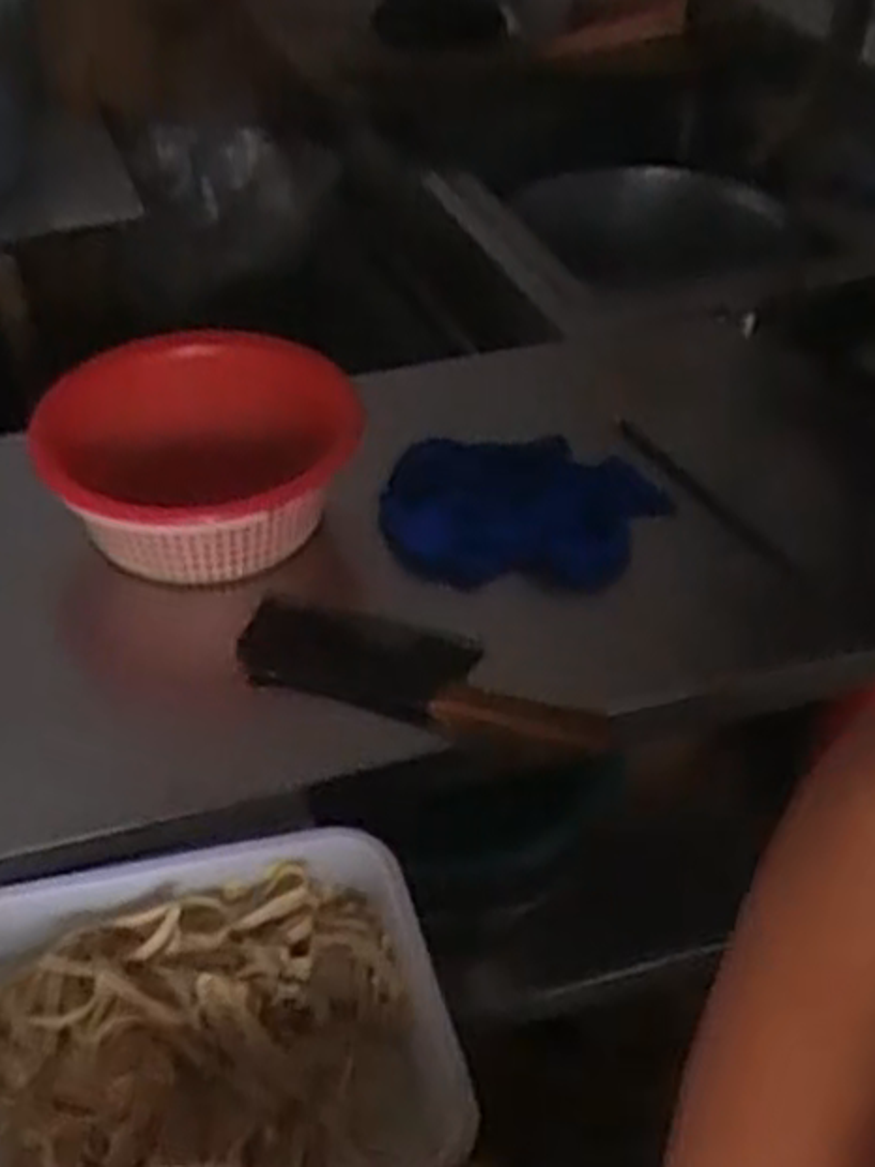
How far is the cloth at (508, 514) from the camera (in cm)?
102.5
